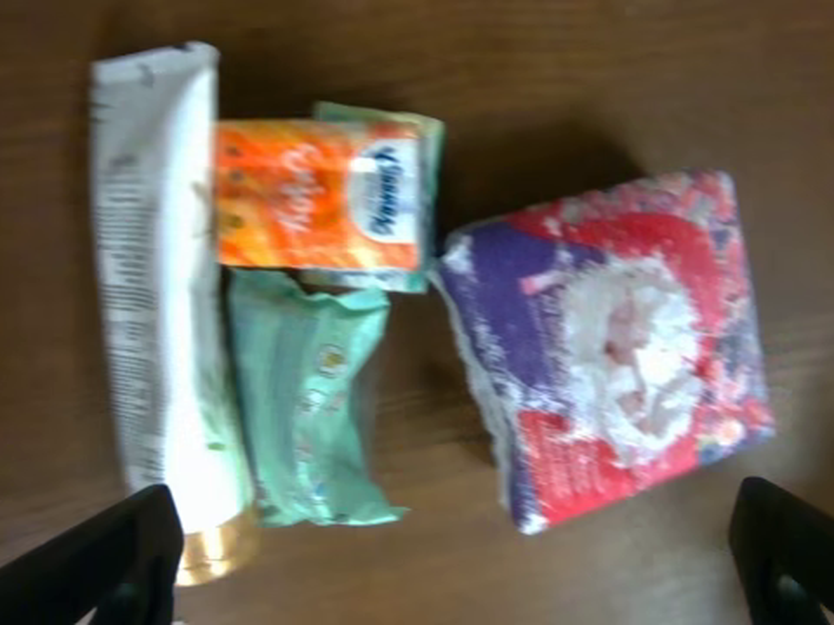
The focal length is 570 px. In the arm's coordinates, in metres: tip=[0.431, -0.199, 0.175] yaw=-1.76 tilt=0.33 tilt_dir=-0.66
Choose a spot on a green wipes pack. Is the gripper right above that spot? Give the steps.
Green wipes pack: at (306, 335)
Going straight down, the gripper lands at: (400, 322)
Error right in the picture ~ -0.039 m
Error up in the picture ~ 0.005 m, after correcting for the viewing angle (in raw pixels, the point is below the landing spot)
Picture right, in the arm's axes = (cos(yaw), sin(yaw)) = (cos(-1.76), sin(-1.76)) = (-0.188, -0.982)
Picture up, in the arm's axes = (-sin(yaw), cos(yaw)) = (0.982, -0.188)
Move = error right * picture right + error up * picture up = -0.039 * (-0.188, -0.982) + 0.005 * (0.982, -0.188) = (0.012, 0.037) m
New position = tip + move = (0.431, -0.199) + (0.012, 0.037) = (0.443, -0.162) m
Length of the move = sqrt(0.012**2 + 0.037**2) = 0.039 m
Lined up (within 0.02 m)? 0.039 >= 0.02, so no
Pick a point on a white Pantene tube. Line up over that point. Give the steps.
White Pantene tube: at (183, 452)
Going straight down, the gripper lands at: (400, 322)
Error right in the picture ~ -0.087 m
Error up in the picture ~ -0.041 m
Picture right, in the arm's axes = (cos(yaw), sin(yaw)) = (cos(-1.76), sin(-1.76)) = (-0.188, -0.982)
Picture up, in the arm's axes = (-sin(yaw), cos(yaw)) = (0.982, -0.188)
Move = error right * picture right + error up * picture up = -0.087 * (-0.188, -0.982) + (-0.041) * (0.982, -0.188) = (-0.024, 0.093) m
New position = tip + move = (0.431, -0.199) + (-0.024, 0.093) = (0.407, -0.106) m
Length of the move = sqrt((-0.024)**2 + 0.093**2) = 0.096 m
Lined up before the move (within 0.02 m)? 0.096 >= 0.02, so no
